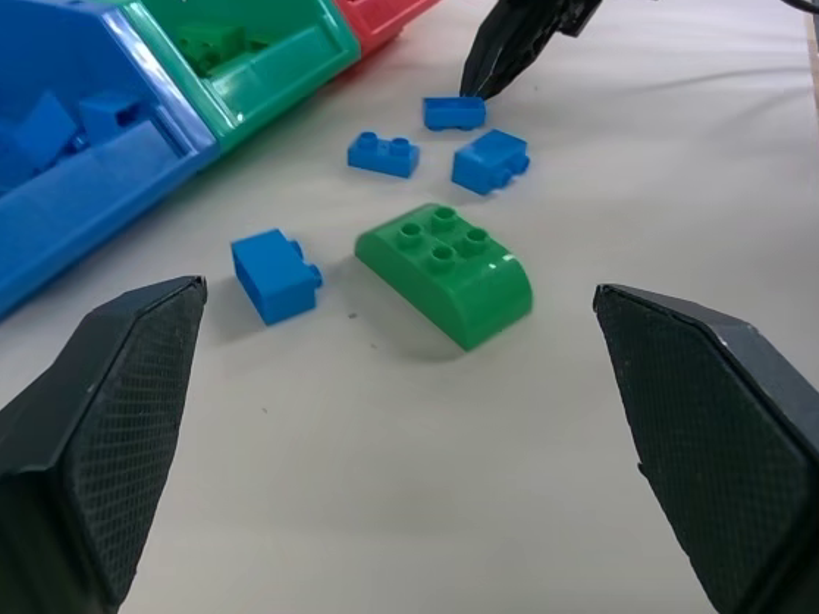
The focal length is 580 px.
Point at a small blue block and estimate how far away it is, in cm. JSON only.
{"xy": [281, 284], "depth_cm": 18.8}
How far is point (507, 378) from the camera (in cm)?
17.3
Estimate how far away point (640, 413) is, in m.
0.09
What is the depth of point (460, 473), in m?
0.15
